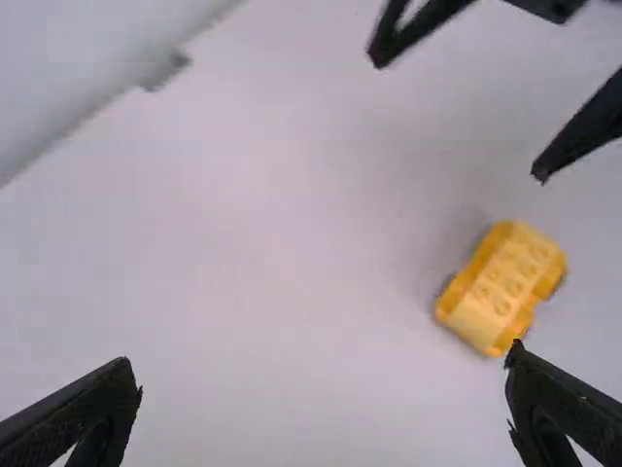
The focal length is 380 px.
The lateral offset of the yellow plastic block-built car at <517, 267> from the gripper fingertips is 130 millimetres right.
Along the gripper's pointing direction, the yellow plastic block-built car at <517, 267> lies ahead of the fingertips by 144 millimetres.
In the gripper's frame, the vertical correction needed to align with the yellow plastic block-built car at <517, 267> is 54 millimetres down.
